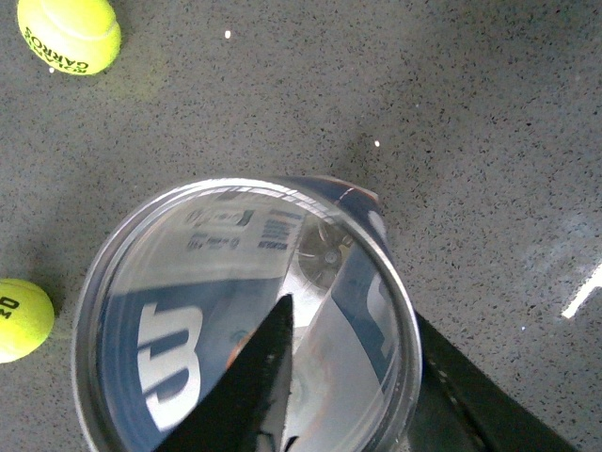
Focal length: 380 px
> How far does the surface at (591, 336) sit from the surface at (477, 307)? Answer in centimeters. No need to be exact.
8 centimeters.
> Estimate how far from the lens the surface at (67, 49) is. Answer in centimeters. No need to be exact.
28 centimeters.
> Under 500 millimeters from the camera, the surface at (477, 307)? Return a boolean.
True
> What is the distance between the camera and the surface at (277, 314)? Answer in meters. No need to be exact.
0.09 meters.
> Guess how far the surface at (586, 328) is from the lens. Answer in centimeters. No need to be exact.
26 centimeters.
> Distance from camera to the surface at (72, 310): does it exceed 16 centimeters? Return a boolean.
True
